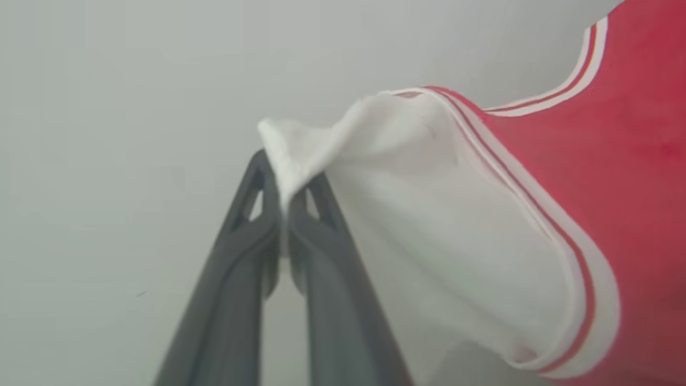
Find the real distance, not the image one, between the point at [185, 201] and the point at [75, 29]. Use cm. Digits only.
21.1

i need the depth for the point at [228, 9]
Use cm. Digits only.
42.9

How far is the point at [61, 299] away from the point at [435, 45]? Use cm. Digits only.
51.6

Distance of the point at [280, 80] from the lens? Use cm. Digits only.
47.8

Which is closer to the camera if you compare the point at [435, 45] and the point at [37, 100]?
point at [37, 100]

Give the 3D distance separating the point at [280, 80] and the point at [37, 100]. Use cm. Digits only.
24.4

